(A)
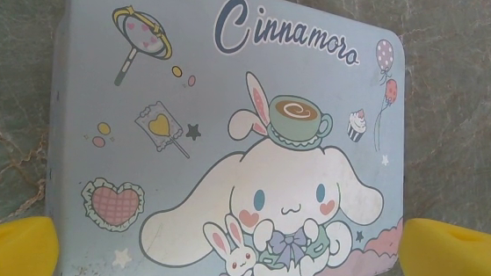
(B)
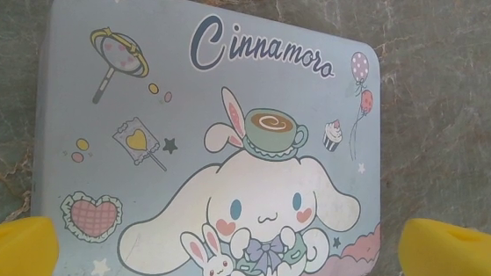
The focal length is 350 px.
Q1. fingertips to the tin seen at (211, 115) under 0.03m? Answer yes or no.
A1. No

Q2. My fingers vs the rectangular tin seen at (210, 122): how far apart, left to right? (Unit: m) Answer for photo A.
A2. Left by 0.006m

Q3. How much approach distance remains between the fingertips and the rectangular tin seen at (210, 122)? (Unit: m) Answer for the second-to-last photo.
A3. Roughly 0.041m

